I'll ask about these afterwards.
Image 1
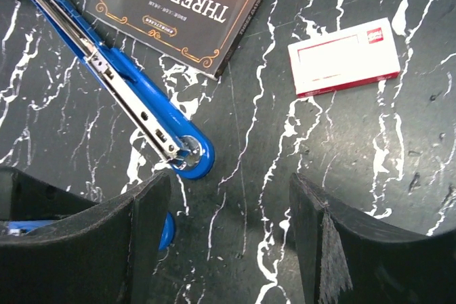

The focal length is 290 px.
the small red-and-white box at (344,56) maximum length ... 69 millimetres
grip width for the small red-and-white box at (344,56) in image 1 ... 41 millimetres
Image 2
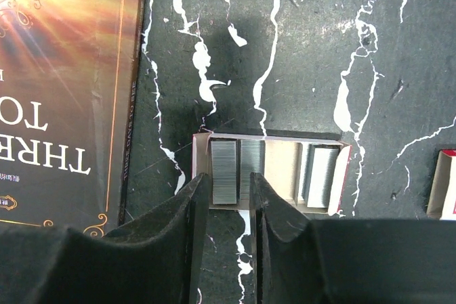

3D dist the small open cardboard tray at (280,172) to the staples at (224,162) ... 30 millimetres
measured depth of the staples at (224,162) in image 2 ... 148 millimetres
